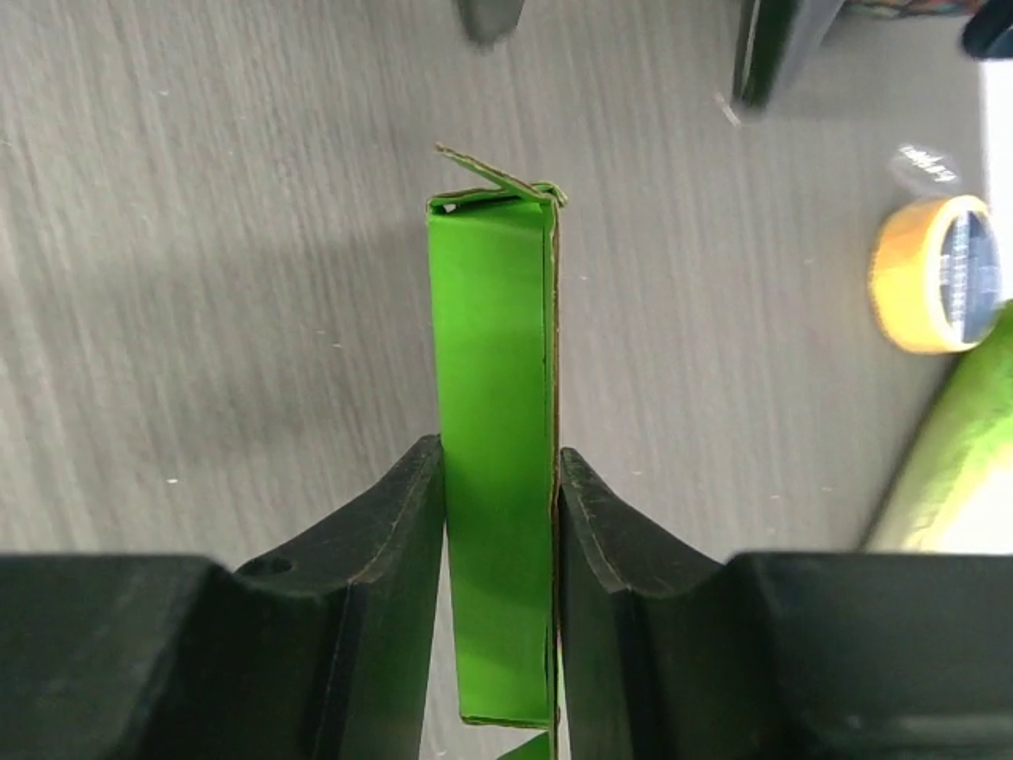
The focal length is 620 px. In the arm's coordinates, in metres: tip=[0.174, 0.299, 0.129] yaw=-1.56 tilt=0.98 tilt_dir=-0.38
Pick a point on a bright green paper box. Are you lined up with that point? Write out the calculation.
Bright green paper box: pixel (494, 236)
Going straight down, the gripper lands at: (359, 422)
Gap right in the picture ≈ -0.017 m (measured parallel to the ground, though from here the point appears right of the landing spot)
Gap up in the picture ≈ 0.044 m
Picture right, in the arm's axes = (cos(yaw), sin(yaw)) = (cos(-1.56), sin(-1.56)) = (0.011, -1.000)
Picture up, in the arm's axes = (-sin(yaw), cos(yaw)) = (1.000, 0.011)
Move = gap right · picture right + gap up · picture up = -0.017 · (0.011, -1.000) + 0.044 · (1.000, 0.011) = (0.044, 0.017) m
New position = tip + move = (0.174, 0.299) + (0.044, 0.017) = (0.218, 0.316) m
Length of the move = √(0.044² + 0.017²) = 0.047 m
Lined up (within 0.02 m)? 0.047 ≥ 0.02, so no
